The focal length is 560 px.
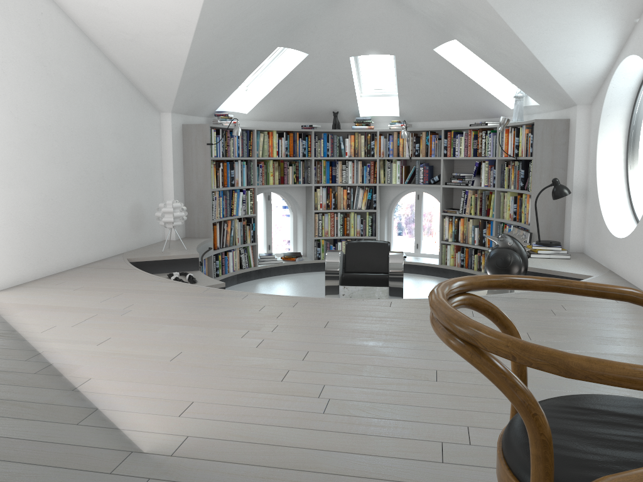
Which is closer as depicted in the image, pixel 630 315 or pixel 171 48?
pixel 630 315

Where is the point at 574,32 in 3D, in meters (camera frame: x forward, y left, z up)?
(4.45, -2.02, 1.53)

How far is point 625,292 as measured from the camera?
3.66ft

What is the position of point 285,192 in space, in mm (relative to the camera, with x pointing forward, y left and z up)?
(8227, 534, 472)

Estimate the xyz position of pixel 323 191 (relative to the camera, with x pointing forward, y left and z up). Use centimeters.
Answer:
(803, -3, 47)

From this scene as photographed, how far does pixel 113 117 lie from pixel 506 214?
459cm

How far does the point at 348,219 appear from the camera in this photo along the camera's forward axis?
8131mm

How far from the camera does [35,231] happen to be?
14.5 feet

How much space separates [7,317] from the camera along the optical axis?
11.1ft

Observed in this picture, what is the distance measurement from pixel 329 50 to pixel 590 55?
10.3ft

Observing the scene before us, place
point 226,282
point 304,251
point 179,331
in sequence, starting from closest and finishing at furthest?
point 179,331 < point 226,282 < point 304,251

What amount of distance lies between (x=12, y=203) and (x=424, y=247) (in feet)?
92.6

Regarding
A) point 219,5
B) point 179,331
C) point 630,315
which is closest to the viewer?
point 179,331

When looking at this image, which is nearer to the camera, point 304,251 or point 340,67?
point 340,67

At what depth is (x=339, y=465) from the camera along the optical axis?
175 centimetres

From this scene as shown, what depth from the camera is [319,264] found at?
26.6ft

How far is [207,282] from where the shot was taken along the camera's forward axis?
512 centimetres

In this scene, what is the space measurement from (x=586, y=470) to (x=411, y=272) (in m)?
7.22

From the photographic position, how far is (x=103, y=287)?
13.6 ft

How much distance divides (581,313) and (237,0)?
11.9ft

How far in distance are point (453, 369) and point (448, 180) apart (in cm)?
545

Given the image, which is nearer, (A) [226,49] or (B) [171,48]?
(B) [171,48]

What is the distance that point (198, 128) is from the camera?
6.60 metres
